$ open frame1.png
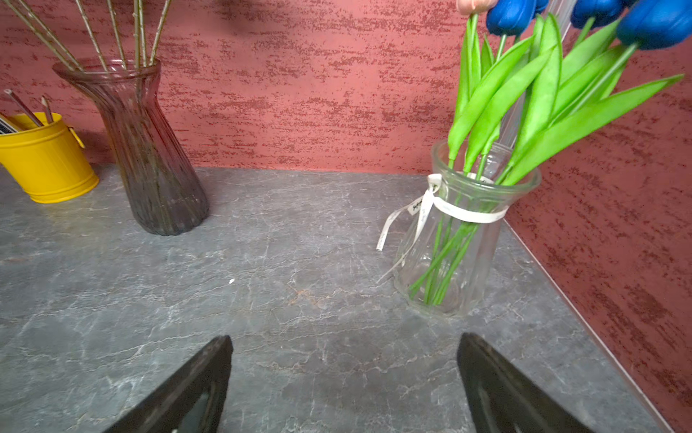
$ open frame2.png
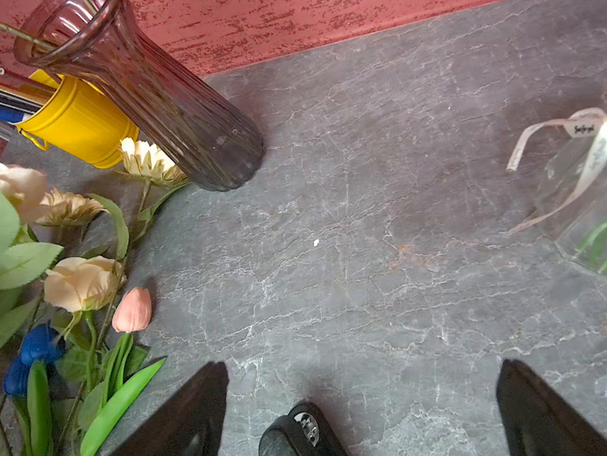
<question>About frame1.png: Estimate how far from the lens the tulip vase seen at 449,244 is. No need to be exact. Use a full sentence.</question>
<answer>The photo places the tulip vase seen at 449,244 at a depth of 24 cm.</answer>
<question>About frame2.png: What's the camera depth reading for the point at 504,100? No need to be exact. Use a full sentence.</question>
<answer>From the look of it, the point at 504,100 is 31 cm from the camera.</answer>
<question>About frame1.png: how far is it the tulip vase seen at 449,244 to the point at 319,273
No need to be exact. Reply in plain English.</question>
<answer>Straight-line distance, the tulip vase seen at 449,244 to the point at 319,273: 18 cm.</answer>
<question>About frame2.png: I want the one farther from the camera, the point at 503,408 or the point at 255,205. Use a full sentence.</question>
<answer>Given the point at 503,408 and the point at 255,205, the farther one from the lens is the point at 255,205.</answer>
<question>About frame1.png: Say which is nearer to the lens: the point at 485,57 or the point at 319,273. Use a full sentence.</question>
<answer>Between the point at 485,57 and the point at 319,273, the lens is nearest to the point at 485,57.</answer>
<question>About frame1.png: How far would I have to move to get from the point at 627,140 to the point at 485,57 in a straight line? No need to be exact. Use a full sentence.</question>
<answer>Going straight from the point at 627,140 to the point at 485,57 covers 26 cm.</answer>
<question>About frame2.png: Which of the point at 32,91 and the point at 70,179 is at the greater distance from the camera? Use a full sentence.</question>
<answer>Of the point at 32,91 and the point at 70,179, the one sitting further away is the point at 70,179.</answer>
